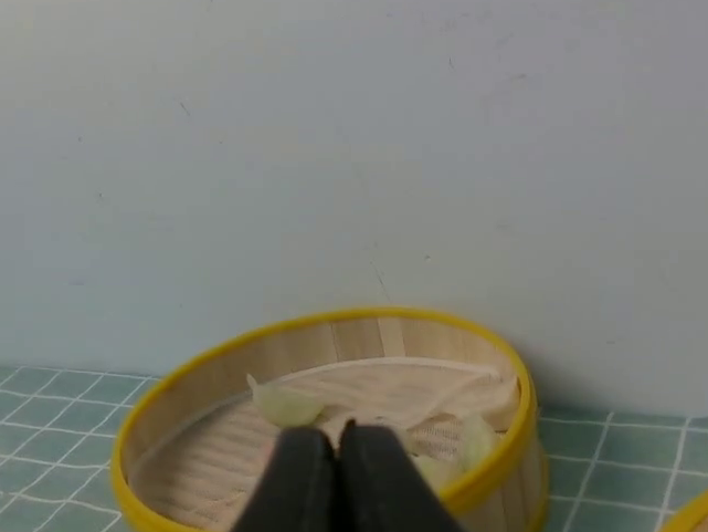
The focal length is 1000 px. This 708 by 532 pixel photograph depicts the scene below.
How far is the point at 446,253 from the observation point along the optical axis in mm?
681

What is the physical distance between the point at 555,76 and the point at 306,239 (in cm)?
21.8

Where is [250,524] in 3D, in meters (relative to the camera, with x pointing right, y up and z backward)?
(-0.009, -0.023, -0.091)

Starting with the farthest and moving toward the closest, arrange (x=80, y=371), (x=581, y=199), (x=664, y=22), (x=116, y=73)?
(x=80, y=371) > (x=116, y=73) > (x=581, y=199) > (x=664, y=22)

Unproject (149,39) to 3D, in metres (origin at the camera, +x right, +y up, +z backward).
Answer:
(-0.145, 0.161, -0.701)

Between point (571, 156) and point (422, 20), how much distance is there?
0.404 ft

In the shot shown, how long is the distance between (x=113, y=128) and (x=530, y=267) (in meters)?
0.328

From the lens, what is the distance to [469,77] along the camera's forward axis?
620mm

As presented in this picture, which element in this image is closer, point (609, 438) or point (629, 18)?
point (629, 18)

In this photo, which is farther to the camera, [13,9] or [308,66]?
[13,9]

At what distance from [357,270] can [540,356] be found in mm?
140

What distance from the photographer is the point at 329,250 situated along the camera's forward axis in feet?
2.358

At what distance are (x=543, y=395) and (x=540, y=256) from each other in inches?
4.16

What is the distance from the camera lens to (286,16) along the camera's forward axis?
650mm

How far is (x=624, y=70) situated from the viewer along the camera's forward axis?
0.582 meters

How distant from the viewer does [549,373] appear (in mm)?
689

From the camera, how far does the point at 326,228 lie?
0.711m

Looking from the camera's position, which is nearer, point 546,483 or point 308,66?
point 546,483

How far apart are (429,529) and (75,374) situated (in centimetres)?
82.4

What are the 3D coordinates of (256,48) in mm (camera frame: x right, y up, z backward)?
(-66, 147, -670)

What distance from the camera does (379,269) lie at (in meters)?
0.708

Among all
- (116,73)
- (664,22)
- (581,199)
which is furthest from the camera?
(116,73)

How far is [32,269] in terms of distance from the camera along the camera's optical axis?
33.55 inches
